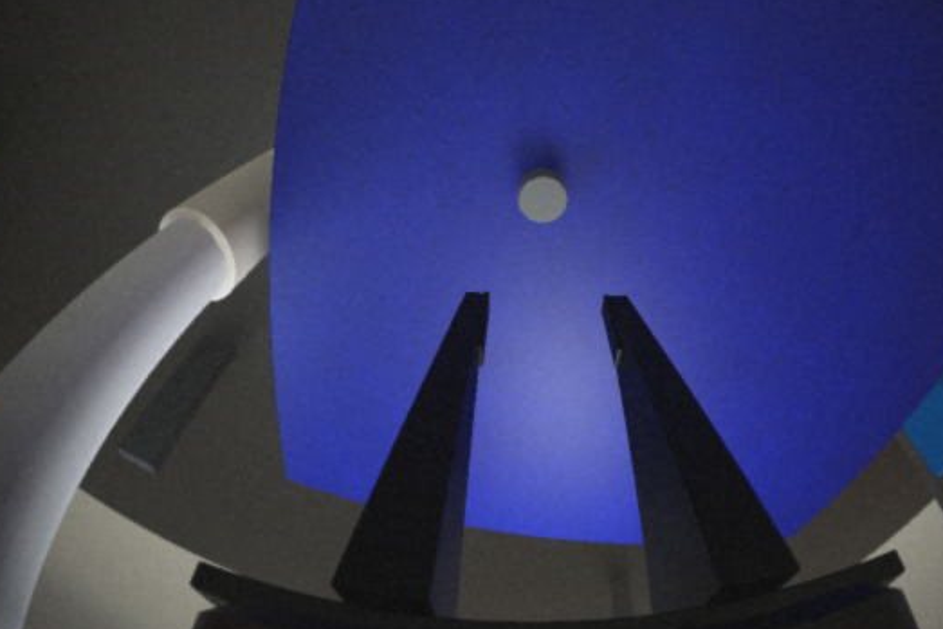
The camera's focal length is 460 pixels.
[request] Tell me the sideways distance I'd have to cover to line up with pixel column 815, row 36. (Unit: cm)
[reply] 20.3 centimetres to the right
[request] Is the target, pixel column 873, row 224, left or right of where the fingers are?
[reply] Right
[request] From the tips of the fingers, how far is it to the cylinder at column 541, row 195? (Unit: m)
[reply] Roughly 0.146 metres
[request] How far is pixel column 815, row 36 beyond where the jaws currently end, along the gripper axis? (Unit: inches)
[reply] Roughly 6.5 inches
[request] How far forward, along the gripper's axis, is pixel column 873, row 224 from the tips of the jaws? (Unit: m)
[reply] Roughly 0.167 metres
